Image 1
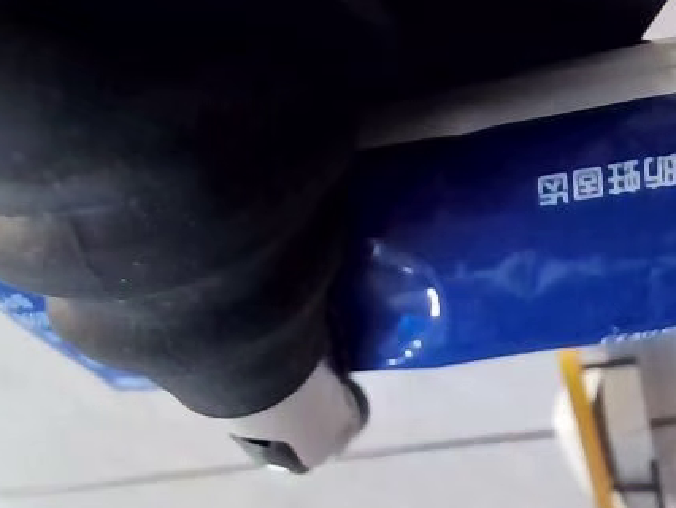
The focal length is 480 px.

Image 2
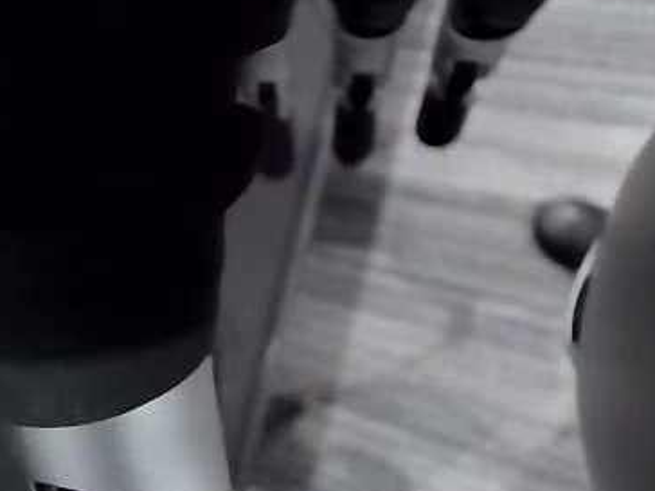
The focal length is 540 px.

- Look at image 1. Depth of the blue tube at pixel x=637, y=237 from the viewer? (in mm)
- ~78 millimetres
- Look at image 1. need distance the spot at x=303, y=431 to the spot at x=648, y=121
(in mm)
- ~79 millimetres
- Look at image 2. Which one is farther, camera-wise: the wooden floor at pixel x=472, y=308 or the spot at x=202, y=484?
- the wooden floor at pixel x=472, y=308
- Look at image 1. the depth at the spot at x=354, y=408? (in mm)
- ~98 millimetres
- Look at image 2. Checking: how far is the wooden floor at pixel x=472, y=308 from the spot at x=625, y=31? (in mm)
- ~310 millimetres
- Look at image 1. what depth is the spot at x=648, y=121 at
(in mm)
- ~75 millimetres
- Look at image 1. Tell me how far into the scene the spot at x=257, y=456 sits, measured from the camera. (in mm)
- ~93 millimetres
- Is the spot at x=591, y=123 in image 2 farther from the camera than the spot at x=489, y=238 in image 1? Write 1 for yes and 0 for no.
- 1
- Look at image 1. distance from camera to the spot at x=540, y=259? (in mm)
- ~81 millimetres
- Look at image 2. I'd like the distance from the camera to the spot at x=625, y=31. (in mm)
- ~538 millimetres
